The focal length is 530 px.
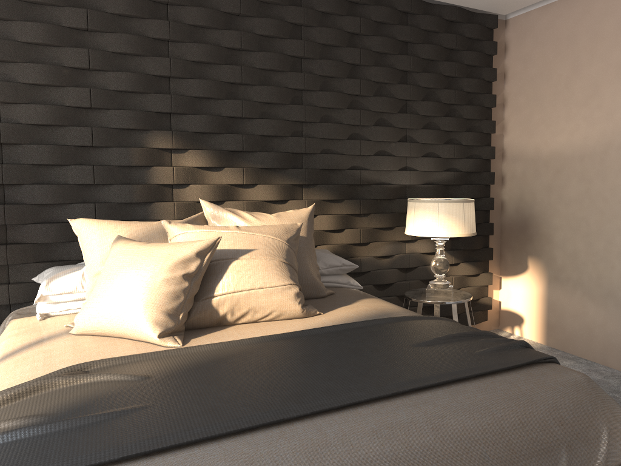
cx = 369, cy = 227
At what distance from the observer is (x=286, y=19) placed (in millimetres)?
3281

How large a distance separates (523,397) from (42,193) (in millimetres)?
2474

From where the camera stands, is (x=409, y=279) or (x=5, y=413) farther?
(x=409, y=279)

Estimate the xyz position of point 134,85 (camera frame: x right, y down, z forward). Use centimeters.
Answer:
(-126, -76, 287)

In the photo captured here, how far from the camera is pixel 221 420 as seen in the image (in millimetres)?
1323

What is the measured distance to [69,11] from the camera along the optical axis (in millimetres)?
2708

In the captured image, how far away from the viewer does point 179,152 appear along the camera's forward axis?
304cm

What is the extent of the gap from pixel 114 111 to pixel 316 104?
1.19m

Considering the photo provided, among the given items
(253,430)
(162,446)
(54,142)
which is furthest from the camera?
(54,142)

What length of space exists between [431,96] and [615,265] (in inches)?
67.1

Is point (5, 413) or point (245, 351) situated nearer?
point (5, 413)

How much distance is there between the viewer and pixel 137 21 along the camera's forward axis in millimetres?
2884

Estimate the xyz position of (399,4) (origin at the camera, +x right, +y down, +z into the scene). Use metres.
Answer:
(0.21, -1.53, 3.66)

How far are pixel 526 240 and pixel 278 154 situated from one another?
80.3 inches

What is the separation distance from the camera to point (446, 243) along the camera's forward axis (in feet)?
13.3

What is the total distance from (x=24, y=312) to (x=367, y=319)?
1.68 meters

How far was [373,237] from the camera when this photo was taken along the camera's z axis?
370 cm

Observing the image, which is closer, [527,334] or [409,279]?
[409,279]

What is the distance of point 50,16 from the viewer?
269 cm

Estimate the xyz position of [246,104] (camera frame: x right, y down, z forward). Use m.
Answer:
(-0.73, -0.74, 3.18)

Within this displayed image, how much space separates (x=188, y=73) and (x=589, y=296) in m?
2.92

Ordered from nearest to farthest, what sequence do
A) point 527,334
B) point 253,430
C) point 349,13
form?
point 253,430 → point 349,13 → point 527,334

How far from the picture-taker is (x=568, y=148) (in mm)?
3744
